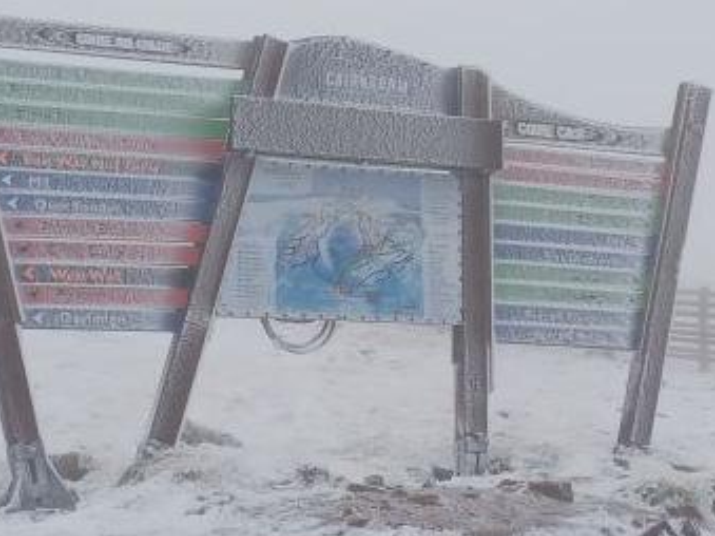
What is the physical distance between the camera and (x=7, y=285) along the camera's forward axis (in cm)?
586

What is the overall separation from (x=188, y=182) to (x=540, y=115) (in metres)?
2.88

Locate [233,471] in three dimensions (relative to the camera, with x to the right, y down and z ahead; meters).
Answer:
(-0.80, 1.30, 6.18)

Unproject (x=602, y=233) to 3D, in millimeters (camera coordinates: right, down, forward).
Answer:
(1987, -289, 7920)

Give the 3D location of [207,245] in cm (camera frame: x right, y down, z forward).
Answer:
(-100, -15, 637)

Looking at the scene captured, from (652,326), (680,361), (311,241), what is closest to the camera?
(311,241)

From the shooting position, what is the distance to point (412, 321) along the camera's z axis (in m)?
7.10

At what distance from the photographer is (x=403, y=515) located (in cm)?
546

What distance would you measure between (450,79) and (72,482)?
392cm

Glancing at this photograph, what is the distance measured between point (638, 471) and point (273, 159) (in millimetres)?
3360

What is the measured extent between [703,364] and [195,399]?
30.1 feet

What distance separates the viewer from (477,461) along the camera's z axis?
23.5 ft

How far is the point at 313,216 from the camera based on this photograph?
22.1 feet

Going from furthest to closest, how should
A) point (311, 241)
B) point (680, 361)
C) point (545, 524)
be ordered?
point (680, 361) → point (311, 241) → point (545, 524)

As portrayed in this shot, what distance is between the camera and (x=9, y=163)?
19.2ft

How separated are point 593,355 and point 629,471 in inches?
317

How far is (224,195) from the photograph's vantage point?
6.40m

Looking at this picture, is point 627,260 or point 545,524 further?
point 627,260

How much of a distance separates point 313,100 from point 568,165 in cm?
229

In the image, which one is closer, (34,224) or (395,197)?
(34,224)

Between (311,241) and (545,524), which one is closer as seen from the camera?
(545,524)

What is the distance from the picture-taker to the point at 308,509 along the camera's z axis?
220 inches

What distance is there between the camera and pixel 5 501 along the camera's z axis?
5693 millimetres
